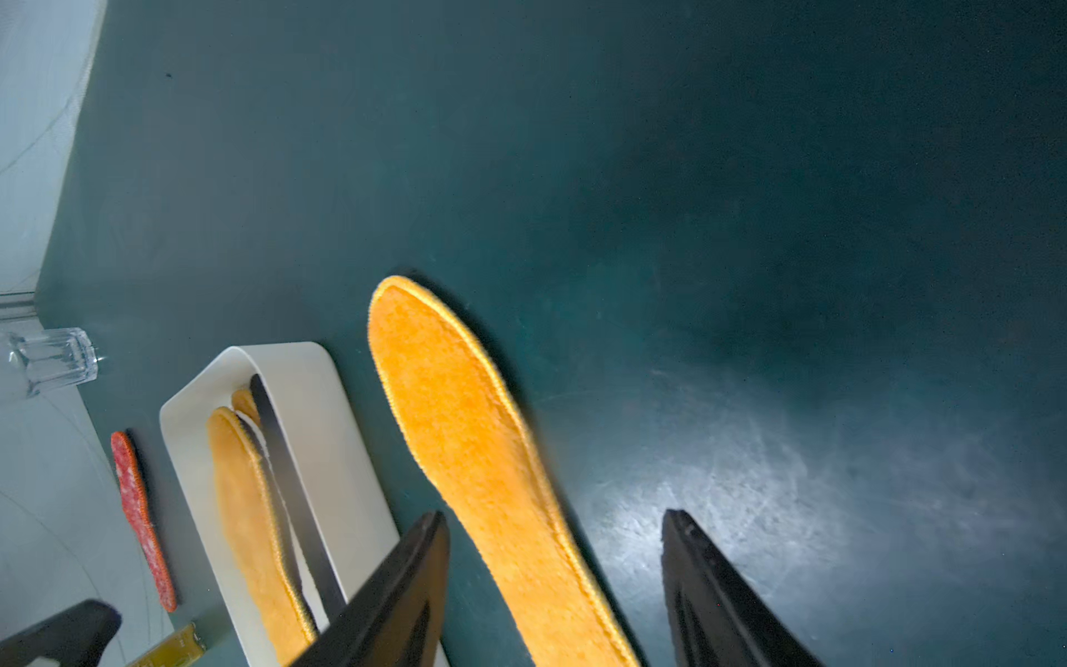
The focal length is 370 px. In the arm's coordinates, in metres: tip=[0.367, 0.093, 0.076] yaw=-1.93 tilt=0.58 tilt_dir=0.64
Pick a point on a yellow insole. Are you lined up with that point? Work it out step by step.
Yellow insole: at (461, 422)
Going straight down, the gripper lands at: (619, 440)
Error right in the image ≈ -0.074 m
Error up in the image ≈ -0.005 m (measured parallel to the ground, though from here the point appears above the landing spot)
Image right, in the arm's axes = (cos(yaw), sin(yaw)) = (cos(-1.93), sin(-1.93)) = (-0.352, -0.936)
Image up, in the arm's axes = (-sin(yaw), cos(yaw)) = (0.936, -0.352)
Move = error right × image right + error up × image up = -0.074 × (-0.352, -0.936) + (-0.005) × (0.936, -0.352) = (0.021, 0.071) m
Target = tip + move = (0.367, 0.093) + (0.021, 0.071) = (0.388, 0.164) m
Distance to move = √(0.021² + 0.071²) = 0.074 m
Lined up (within 0.02 m)? 0.074 ≥ 0.02, so no
